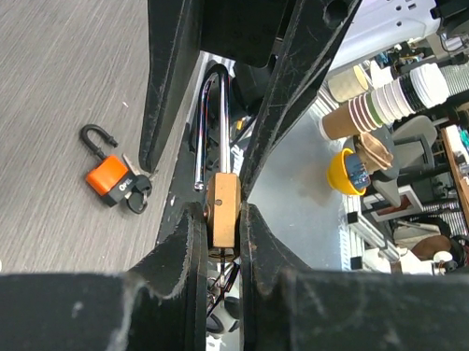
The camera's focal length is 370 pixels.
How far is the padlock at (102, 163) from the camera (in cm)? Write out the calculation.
Physical size ≈ 9.2 cm
Endpoints: (82, 128), (123, 199)
Size in pixels = √((123 − 82)² + (199 − 128)²) = 82 px
Distance = focal length × physical size ÷ size in pixels = 370 × 9.2 ÷ 82 = 41.5 cm
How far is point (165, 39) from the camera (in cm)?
13.7
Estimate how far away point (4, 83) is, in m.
0.35
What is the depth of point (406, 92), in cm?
77.4
